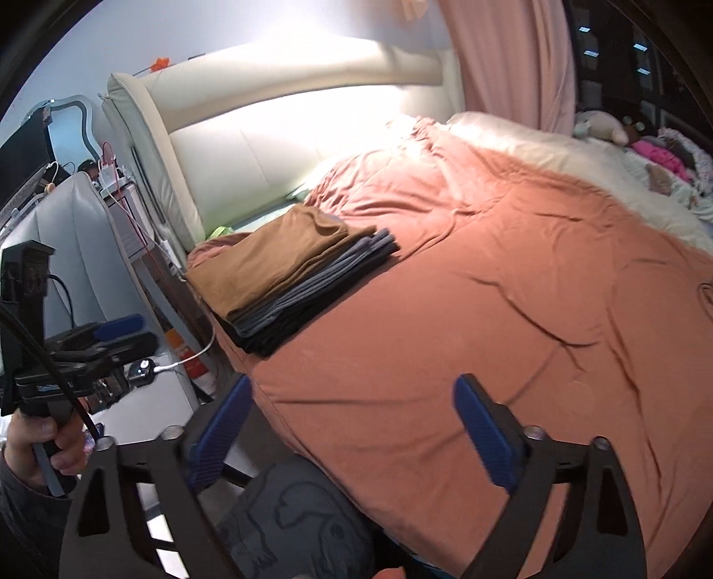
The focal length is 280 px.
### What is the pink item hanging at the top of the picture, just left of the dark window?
It is a curtain.

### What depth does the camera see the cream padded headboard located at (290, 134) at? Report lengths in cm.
Approx. 101.5 centimeters

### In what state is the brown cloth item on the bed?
Folded and stacked

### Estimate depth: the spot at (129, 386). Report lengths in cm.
Approx. 46.4 centimeters

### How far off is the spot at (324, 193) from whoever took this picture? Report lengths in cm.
Approx. 78.1 centimeters

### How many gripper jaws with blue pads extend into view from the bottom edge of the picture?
There are two gripper jaws with blue pads.

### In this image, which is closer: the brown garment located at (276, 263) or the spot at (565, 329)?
The spot at (565, 329)

